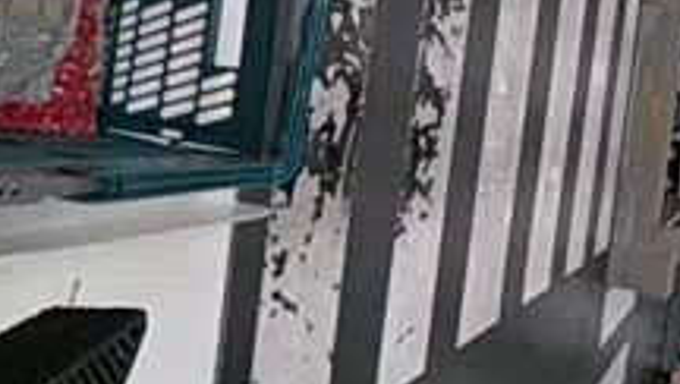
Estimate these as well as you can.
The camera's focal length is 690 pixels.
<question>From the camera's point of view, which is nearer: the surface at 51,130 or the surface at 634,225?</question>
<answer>the surface at 51,130</answer>
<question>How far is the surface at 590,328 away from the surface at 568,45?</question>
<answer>2.95 metres</answer>
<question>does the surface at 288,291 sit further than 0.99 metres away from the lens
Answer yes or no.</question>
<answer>yes</answer>
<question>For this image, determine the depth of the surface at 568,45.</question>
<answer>3.95 metres</answer>
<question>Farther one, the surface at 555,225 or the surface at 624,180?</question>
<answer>the surface at 624,180</answer>
